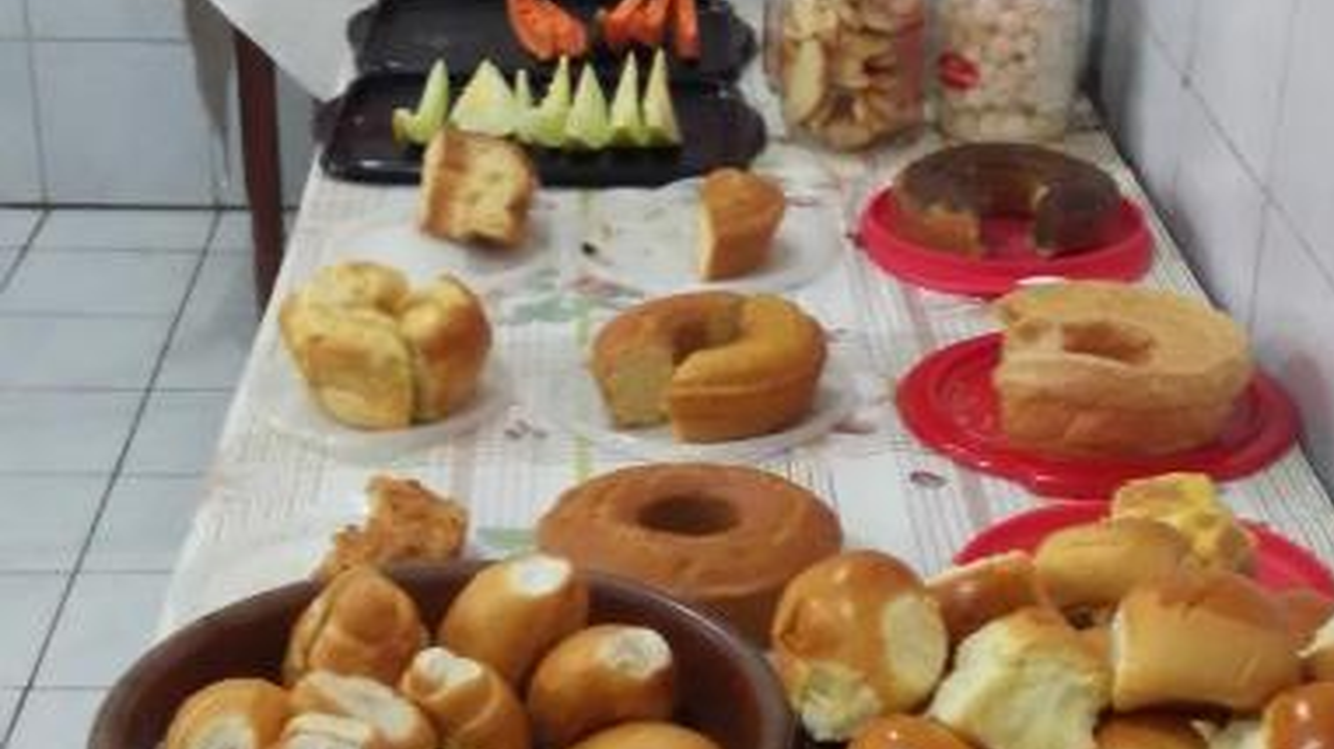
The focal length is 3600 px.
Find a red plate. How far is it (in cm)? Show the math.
Pixel: (989, 449)
Edge pixels: (898, 407), (1286, 449)
Size in the image = √((1286 − 898)² + (449 − 407)²) = 390 px
True size ≈ 25.9 cm
Distance = focal length × true size / size in the image = 3600 × 25.9 / 390 = 239.1 cm
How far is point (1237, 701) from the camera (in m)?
1.691
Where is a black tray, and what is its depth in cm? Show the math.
Pixel: (558, 173)
Edge pixels: (320, 134), (761, 145)
Size in the image = √((761 − 320)² + (145 − 134)²) = 441 px
True size ≈ 36.0 cm
Distance = focal length × true size / size in the image = 3600 × 36.0 / 441 = 293.9 cm
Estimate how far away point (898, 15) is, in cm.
290.7
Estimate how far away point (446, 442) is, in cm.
233.7
